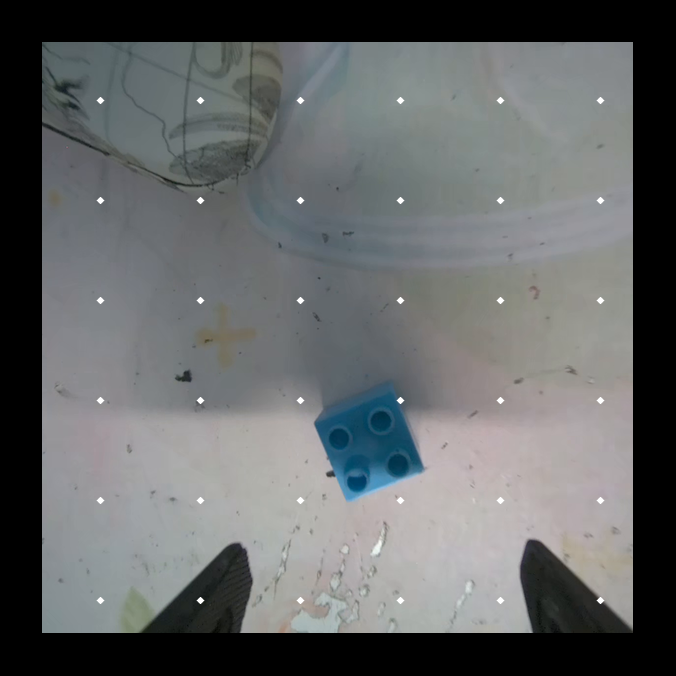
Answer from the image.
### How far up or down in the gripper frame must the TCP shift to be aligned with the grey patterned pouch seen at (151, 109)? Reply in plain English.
Target offset 10.5 cm up.

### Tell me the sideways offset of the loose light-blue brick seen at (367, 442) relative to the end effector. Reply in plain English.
0.6 cm to the left to line up with the loose light-blue brick seen at (367, 442).

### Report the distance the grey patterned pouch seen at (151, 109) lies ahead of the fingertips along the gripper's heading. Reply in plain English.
5.6 cm more.

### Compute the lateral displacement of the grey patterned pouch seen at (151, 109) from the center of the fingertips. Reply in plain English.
I'd say 6.8 cm to the left.

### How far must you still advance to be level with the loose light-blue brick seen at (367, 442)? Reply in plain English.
The loose light-blue brick seen at (367, 442) is 3.5 cm ahead.

